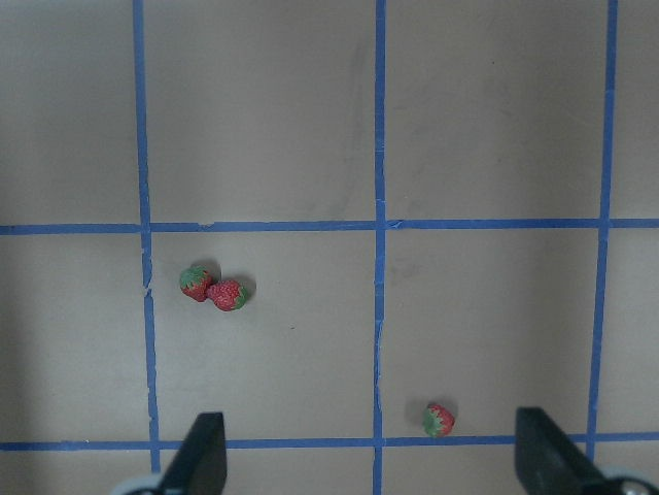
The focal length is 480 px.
Point [360, 427] — depth? [cm] A rough figure will do.
52 centimetres
What's the camera depth reading for point [439, 161]? [cm] A rough figure will do.
49 centimetres
Estimate the camera's range to point [515, 312]. [cm] A rough figure will do.
51 centimetres
distance point [439, 161] and point [132, 352]
[cm] A rough figure will do.
38 centimetres
